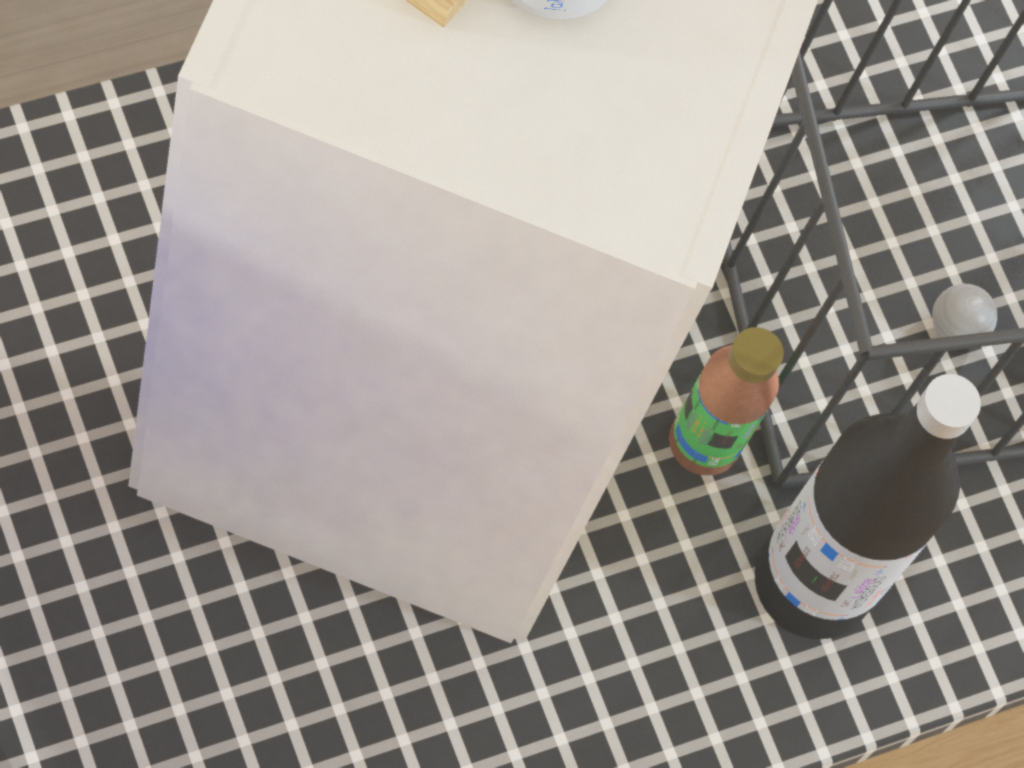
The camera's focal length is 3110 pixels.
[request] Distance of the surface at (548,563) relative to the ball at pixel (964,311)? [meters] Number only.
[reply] 0.4
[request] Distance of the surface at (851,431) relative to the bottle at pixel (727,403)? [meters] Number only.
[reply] 0.1
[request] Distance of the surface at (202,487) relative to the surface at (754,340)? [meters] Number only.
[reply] 0.3
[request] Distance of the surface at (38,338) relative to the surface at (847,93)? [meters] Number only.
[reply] 0.5
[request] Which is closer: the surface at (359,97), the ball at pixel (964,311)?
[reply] surface at (359,97)
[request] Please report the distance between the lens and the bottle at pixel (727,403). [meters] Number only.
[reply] 1.8
